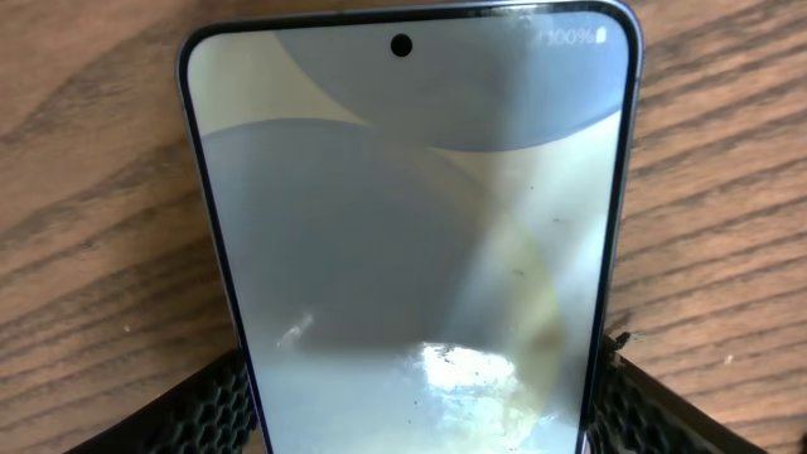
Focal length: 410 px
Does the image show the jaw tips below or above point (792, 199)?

below

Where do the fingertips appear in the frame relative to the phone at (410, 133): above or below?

below

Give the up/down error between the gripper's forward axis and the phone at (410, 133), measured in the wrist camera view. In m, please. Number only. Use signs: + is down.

-0.057

